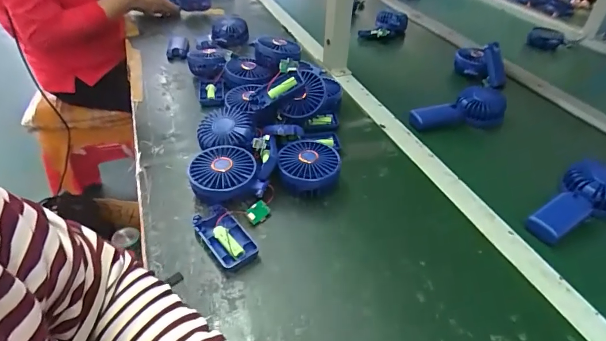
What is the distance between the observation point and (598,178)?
1.659 feet

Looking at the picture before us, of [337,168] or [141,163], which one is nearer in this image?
[337,168]

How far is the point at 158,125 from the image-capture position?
0.633 m

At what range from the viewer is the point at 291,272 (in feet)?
1.388

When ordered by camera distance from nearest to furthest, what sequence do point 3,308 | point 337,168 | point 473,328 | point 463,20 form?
1. point 3,308
2. point 473,328
3. point 337,168
4. point 463,20

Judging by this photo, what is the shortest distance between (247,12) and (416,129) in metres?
0.666

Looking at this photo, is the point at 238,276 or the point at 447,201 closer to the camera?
the point at 238,276

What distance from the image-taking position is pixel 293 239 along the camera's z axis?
0.461 metres

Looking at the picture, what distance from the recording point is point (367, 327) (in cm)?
37.8

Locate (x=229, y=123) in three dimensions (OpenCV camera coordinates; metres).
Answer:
(-0.110, -0.071, 0.561)

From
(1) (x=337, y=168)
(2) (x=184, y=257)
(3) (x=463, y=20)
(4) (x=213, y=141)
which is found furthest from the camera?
(3) (x=463, y=20)

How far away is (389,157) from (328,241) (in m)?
0.189

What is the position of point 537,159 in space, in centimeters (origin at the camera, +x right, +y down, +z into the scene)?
(42.7, -2.0, 66.2)

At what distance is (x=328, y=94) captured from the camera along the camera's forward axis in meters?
0.634

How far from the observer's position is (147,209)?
0.496 meters

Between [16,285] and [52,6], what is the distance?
0.802 m

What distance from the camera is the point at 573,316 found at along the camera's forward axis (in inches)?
15.43

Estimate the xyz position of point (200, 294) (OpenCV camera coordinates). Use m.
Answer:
(-0.109, 0.132, 0.405)

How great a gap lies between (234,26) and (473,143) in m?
0.587

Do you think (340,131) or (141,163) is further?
(340,131)

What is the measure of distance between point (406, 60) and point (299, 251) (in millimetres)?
717

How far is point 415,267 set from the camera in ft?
1.423

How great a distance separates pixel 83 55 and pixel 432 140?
0.787 meters
